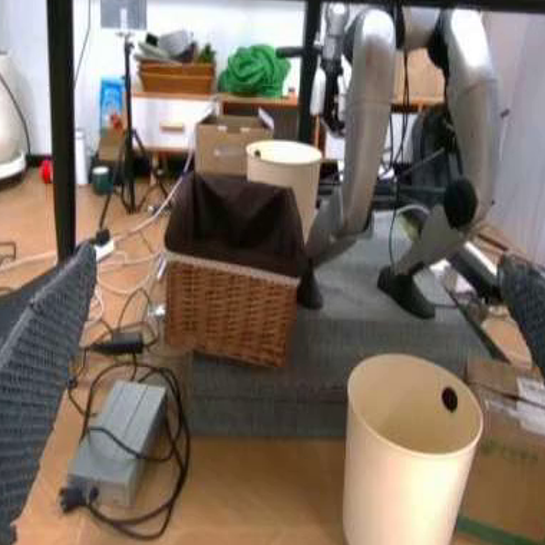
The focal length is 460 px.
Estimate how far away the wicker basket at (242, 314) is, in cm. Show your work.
Real span: about 29.4 cm
Edge pixels: (166, 299), (291, 324)
Apparent span = sqrt((291 - 166)^2 + (324 - 299)^2) = 127 px
Distance from the camera = focal length * real span / apparent span = 460 * 29.4 / 127 = 106.5 cm
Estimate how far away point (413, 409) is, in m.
0.910
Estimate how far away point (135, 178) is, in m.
2.585
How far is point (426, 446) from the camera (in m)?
0.901
